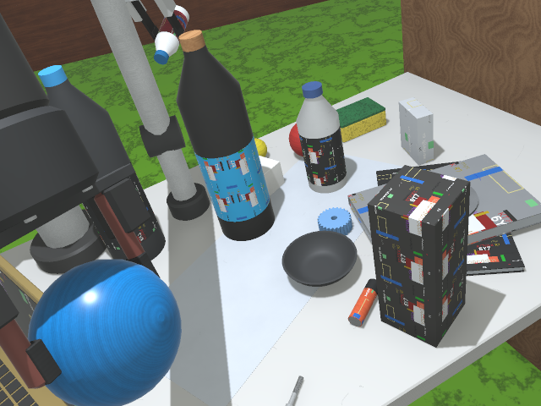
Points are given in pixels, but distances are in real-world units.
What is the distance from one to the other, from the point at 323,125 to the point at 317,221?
14.7 cm

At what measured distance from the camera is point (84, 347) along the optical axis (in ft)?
0.644

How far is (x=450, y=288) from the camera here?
0.534m

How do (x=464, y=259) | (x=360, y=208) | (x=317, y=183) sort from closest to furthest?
(x=464, y=259)
(x=360, y=208)
(x=317, y=183)

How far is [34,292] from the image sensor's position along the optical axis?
0.430 m

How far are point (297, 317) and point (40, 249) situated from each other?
0.448m

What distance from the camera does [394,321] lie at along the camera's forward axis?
58.2 cm

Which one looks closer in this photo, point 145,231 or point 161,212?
point 145,231

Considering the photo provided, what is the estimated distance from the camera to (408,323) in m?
0.565

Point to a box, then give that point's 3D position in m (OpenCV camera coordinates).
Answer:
(417, 130), at (0.233, -0.115, 0.789)

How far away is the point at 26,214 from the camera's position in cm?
18.8

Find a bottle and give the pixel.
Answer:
(223, 141)

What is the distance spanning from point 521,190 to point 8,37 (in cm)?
66.9

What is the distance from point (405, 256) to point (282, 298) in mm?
214

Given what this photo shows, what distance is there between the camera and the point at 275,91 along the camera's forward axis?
262.0 cm

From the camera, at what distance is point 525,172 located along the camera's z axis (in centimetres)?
75.8

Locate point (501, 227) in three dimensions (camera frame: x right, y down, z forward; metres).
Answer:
(0.303, 0.033, 0.650)

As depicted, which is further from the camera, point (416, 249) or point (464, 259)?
point (464, 259)

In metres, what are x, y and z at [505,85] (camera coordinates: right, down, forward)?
(0.414, -0.206, 0.874)
